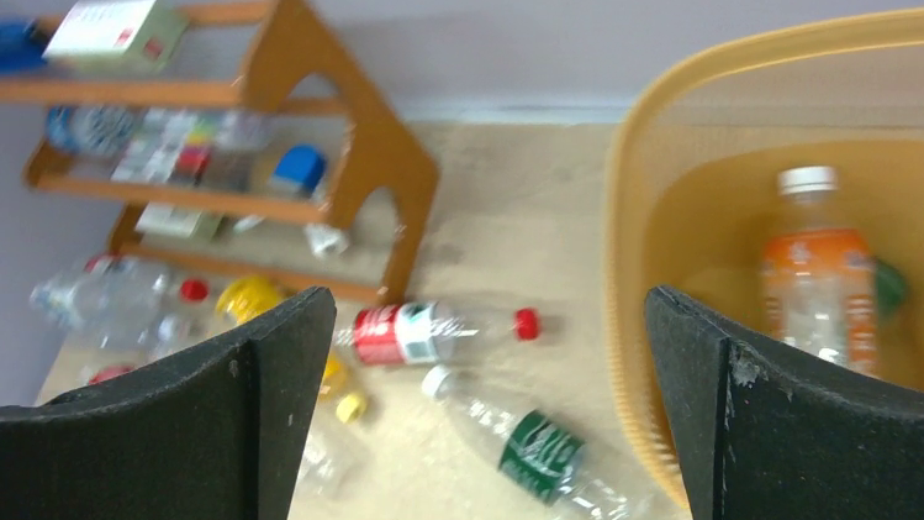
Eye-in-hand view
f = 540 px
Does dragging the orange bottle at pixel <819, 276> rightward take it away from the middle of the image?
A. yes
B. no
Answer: A
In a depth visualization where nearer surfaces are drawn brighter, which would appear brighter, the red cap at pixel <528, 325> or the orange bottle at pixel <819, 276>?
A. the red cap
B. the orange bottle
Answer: B
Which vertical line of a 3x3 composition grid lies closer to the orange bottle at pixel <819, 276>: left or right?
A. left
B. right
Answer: B
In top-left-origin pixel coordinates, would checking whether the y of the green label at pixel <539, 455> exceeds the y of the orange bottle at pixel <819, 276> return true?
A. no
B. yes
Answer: B
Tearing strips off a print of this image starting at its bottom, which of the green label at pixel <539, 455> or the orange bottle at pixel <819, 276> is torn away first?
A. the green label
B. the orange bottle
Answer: A
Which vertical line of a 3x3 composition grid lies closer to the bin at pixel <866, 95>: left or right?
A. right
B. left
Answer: A
